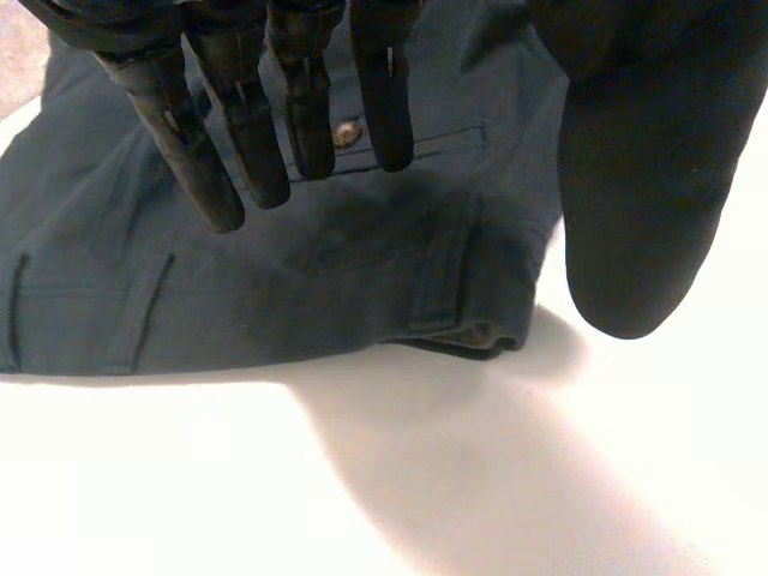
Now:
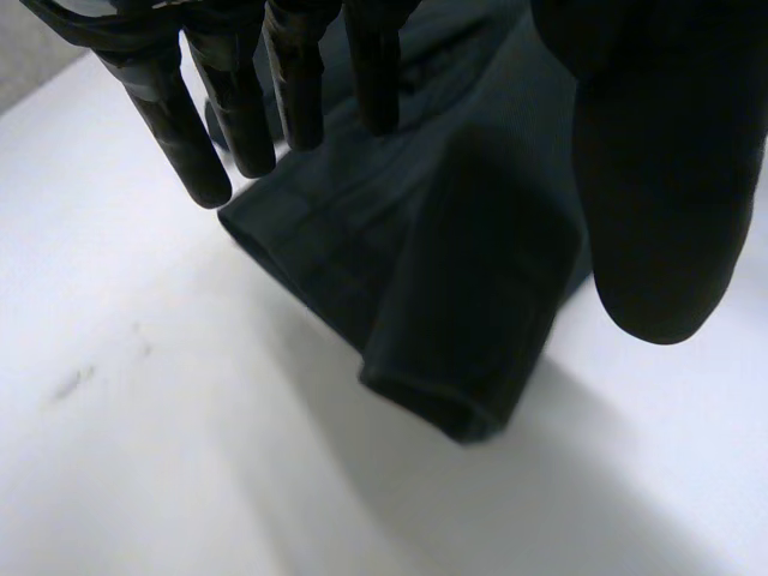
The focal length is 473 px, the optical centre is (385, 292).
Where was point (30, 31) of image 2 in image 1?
out of view
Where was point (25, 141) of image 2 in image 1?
out of view
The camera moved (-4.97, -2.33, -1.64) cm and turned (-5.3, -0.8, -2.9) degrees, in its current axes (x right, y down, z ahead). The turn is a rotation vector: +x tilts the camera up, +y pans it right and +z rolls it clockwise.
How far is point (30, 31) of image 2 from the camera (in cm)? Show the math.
Match in image 1: out of view, so can't triangulate
Estimated depth ~ 59.9 cm
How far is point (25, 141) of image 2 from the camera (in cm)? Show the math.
Match in image 1: out of view, so can't triangulate
Estimated depth ~ 51.3 cm
